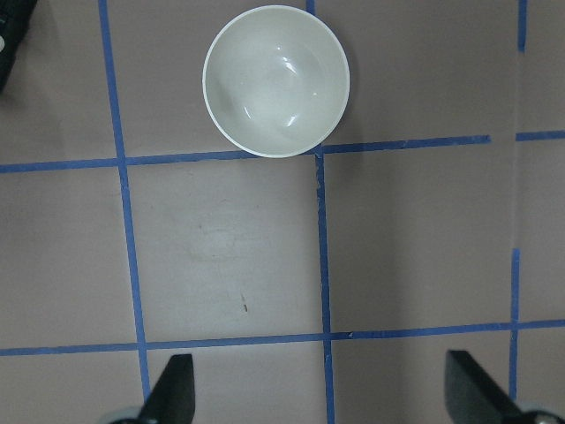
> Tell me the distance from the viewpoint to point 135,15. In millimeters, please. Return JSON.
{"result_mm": 474}
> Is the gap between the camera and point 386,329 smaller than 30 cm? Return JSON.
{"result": false}
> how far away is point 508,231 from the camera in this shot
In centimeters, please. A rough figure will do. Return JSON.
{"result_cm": 51}
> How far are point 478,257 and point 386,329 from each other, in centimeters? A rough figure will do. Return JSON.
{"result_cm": 15}
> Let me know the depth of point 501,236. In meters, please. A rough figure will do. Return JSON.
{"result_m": 0.51}
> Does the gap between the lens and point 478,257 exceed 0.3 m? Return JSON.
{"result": true}
